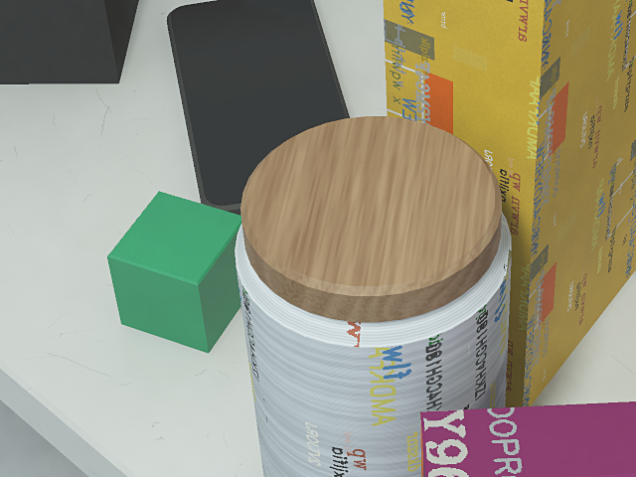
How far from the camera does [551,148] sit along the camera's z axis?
1.656 ft

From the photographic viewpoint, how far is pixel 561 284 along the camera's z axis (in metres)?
0.566

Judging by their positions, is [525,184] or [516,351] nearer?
[525,184]

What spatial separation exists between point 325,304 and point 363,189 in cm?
4.3

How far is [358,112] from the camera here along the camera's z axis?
0.716 meters

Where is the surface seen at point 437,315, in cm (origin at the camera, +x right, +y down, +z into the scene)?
(3.5, 2.3, 46.6)

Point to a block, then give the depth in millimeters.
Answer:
(178,271), 595 millimeters

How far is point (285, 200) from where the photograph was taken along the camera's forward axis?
1.578 feet

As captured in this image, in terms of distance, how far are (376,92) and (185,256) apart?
6.44 inches

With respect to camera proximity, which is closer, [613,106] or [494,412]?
[494,412]

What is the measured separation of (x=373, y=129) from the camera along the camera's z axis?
50.2 centimetres

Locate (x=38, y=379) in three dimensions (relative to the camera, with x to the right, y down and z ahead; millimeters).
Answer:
(-108, 54, 614)

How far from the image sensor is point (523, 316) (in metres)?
0.550

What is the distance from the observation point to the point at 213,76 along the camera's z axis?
2.388 ft

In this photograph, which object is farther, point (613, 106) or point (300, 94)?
point (300, 94)

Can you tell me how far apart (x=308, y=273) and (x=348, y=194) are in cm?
3.5

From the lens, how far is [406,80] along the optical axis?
51.1 centimetres

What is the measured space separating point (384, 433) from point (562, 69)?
12.5 centimetres
